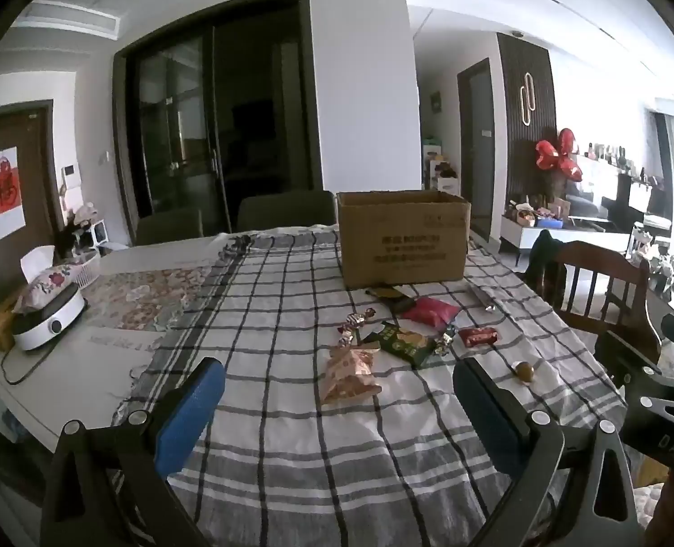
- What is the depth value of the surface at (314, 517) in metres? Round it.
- 0.15 m
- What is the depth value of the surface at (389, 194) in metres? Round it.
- 0.56 m
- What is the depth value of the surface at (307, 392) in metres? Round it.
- 0.28 m
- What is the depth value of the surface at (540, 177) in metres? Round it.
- 2.09 m
